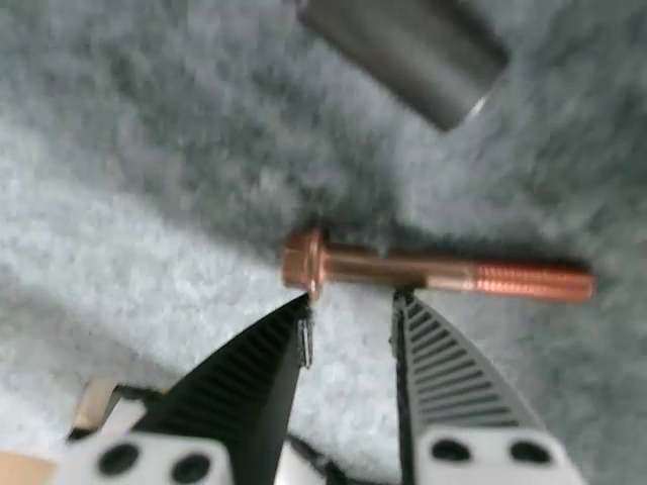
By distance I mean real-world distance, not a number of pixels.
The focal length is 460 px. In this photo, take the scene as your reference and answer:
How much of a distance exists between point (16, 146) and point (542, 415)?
0.178 metres

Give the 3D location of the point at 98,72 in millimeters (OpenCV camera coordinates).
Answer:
(-54, -41, 109)

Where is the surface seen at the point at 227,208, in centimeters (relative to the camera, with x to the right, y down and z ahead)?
(-2.6, -1.0, 12.6)

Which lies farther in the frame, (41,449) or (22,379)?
(41,449)

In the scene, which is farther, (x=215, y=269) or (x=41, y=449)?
(x=41, y=449)

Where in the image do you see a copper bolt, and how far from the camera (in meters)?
[425, 274], 0.118 meters

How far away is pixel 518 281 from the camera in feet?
0.369

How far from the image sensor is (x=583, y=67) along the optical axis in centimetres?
8.5

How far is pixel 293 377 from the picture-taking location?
11.8cm

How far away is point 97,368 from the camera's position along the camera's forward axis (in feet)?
0.612

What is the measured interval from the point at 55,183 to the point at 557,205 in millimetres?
135

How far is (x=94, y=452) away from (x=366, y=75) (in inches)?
3.19

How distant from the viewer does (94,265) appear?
5.98 inches

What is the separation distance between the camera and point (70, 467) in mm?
69

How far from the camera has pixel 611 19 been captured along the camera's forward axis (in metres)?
0.080

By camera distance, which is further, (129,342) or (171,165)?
(129,342)

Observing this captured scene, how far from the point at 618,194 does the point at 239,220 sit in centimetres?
9.2

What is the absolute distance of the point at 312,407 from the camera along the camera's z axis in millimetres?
173

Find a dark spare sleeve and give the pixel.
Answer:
(404, 45)
